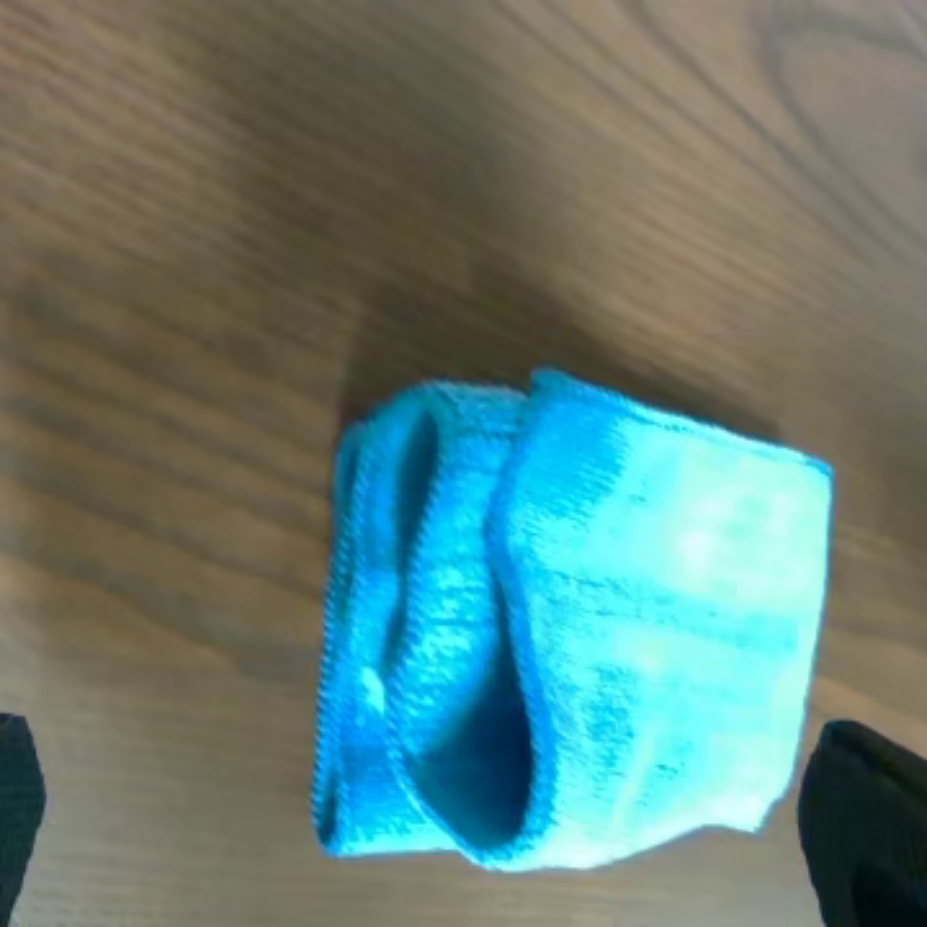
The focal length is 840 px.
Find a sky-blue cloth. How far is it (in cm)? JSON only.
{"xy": [575, 593], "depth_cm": 19.7}
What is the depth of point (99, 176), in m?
0.190
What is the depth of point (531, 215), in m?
0.245
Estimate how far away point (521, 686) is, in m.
0.183
